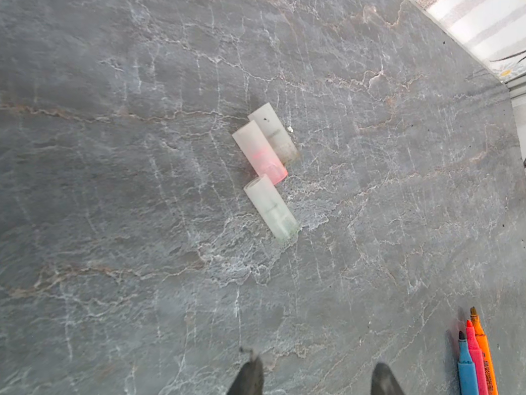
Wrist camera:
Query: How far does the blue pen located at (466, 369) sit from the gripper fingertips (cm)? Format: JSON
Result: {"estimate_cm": 27.6}
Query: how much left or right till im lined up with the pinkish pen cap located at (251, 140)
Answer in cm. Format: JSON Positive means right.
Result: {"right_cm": -3.5}
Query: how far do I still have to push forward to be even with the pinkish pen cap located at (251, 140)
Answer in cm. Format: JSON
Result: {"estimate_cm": 11.6}
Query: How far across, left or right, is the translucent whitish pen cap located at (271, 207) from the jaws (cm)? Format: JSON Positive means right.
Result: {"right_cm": -2.3}
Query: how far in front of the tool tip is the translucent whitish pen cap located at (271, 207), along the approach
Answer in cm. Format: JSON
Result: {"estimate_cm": 9.9}
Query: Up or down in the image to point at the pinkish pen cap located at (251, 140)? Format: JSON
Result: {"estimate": "up"}
